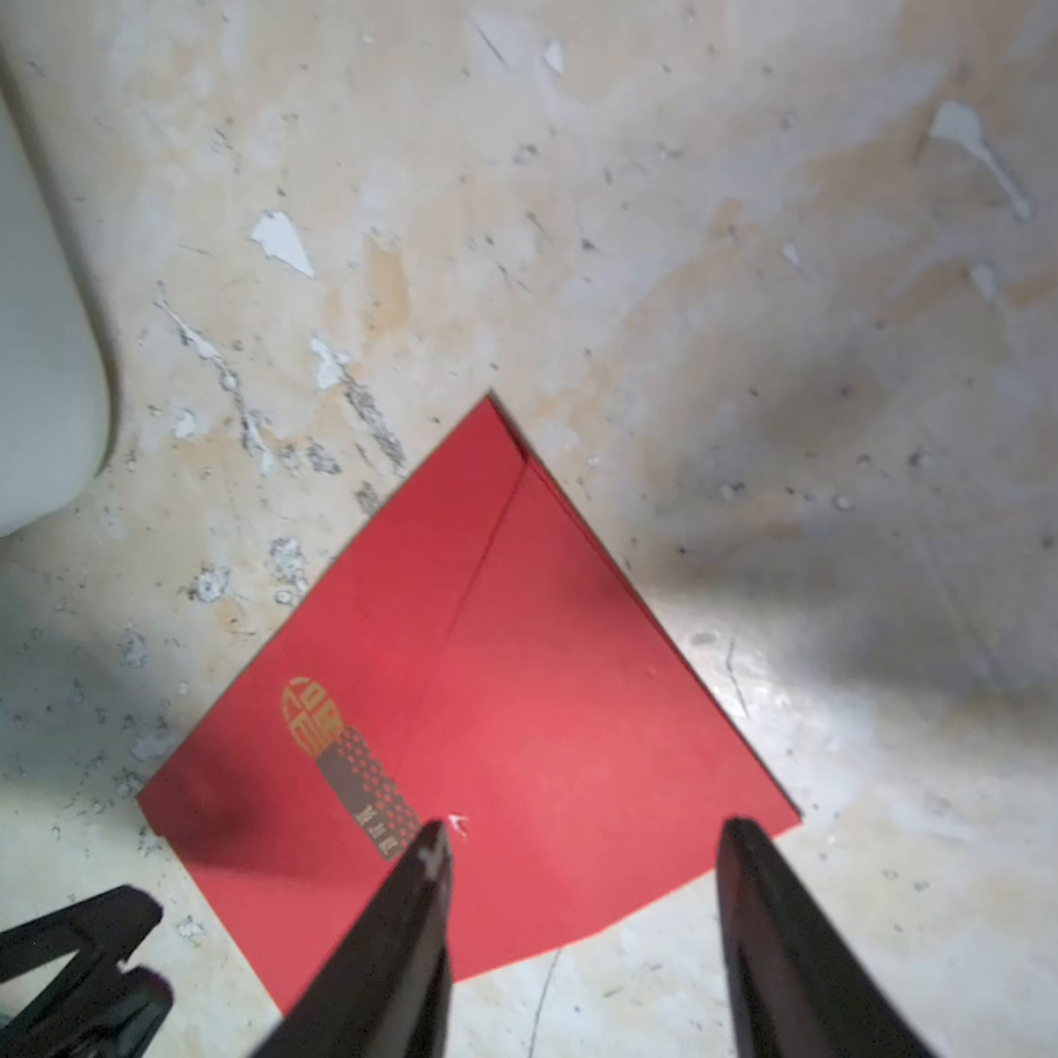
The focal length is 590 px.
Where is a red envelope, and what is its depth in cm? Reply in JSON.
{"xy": [523, 659], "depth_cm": 14.5}
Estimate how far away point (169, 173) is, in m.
0.153
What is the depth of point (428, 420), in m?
0.140
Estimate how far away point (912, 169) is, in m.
0.094
